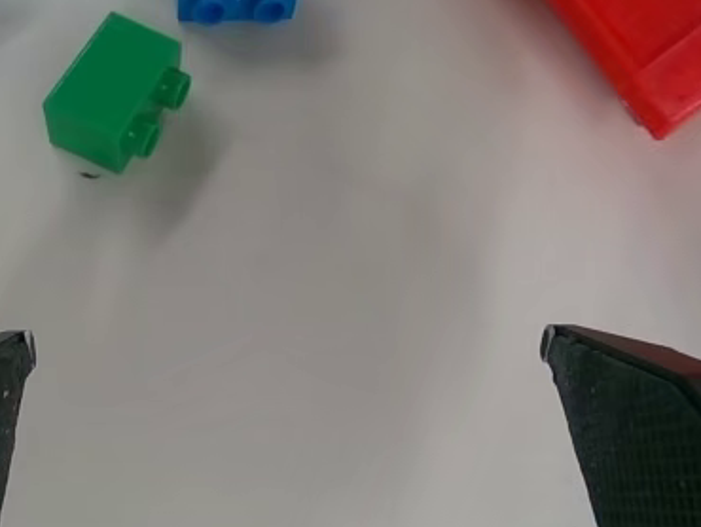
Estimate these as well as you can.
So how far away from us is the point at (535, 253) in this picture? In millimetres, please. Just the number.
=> 191
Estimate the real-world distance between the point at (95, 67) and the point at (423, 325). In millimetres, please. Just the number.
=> 101
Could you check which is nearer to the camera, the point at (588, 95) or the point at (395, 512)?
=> point at (395, 512)
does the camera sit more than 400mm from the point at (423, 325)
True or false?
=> false
